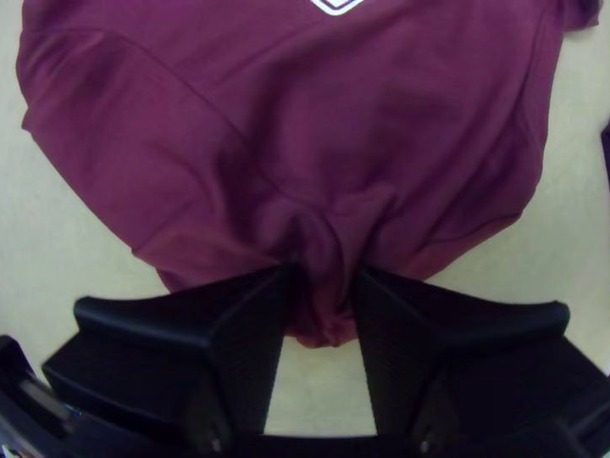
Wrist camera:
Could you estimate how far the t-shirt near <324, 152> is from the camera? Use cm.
It's about 10 centimetres away.

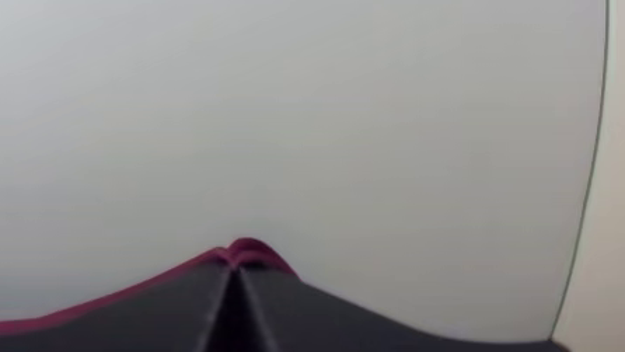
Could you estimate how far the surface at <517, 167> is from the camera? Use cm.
It's about 67 centimetres away.

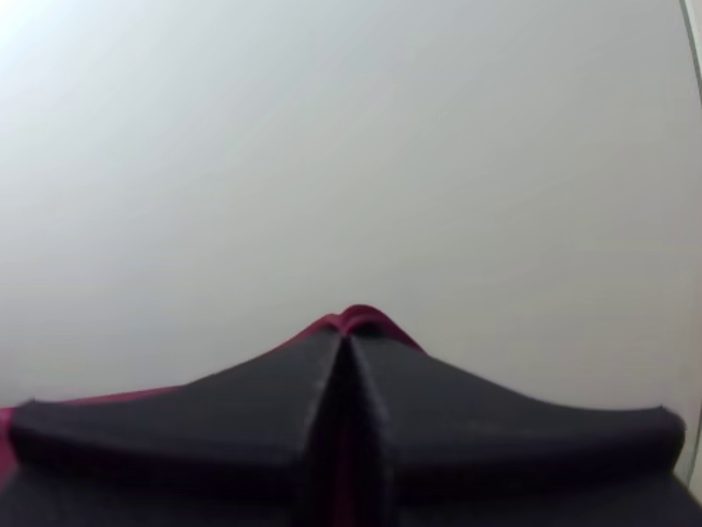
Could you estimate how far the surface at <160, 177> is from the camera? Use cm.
It's about 71 centimetres away.

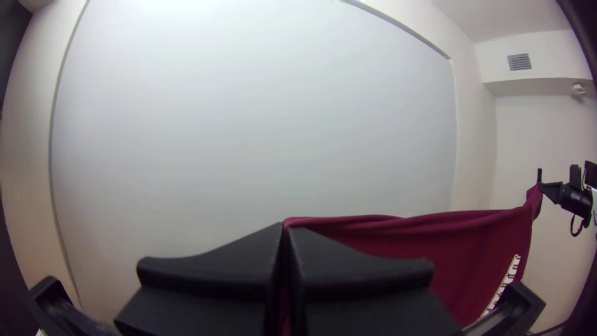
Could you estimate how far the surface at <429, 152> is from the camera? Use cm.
It's about 83 centimetres away.

